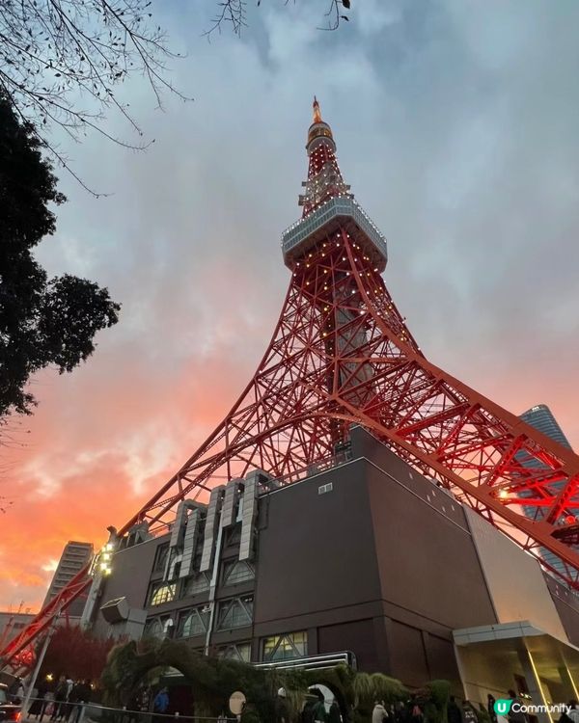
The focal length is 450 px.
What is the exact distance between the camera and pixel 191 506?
2538cm

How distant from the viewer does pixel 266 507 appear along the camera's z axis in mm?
20953

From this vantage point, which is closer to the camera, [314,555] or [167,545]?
[314,555]

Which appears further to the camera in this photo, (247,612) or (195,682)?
(247,612)

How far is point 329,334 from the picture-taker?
29.8m

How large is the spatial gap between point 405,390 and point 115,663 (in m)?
15.9

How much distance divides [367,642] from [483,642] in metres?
5.50

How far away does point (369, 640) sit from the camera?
47.7 ft

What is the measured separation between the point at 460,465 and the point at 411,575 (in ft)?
18.3

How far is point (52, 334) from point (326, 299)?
87.5 ft

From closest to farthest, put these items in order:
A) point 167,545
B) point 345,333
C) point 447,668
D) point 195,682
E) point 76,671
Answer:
1. point 195,682
2. point 447,668
3. point 76,671
4. point 167,545
5. point 345,333

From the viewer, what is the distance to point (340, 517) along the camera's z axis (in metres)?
17.7

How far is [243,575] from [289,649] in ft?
14.0

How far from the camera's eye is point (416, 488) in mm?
20844

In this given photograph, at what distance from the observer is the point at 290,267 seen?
3741 cm

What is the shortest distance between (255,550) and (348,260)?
70.0ft

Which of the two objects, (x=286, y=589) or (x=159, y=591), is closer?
(x=286, y=589)

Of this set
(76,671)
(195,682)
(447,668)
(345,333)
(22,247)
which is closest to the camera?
(22,247)

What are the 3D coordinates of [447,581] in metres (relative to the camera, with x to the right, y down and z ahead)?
(6.67, 9.33, 19.05)

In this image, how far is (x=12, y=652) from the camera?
26031mm

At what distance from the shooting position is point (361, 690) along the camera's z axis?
38.1 ft

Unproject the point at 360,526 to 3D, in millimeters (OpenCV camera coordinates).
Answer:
(2650, 6184, 16828)

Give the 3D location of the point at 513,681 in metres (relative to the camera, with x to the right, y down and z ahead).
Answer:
(9.75, 13.91, 19.58)
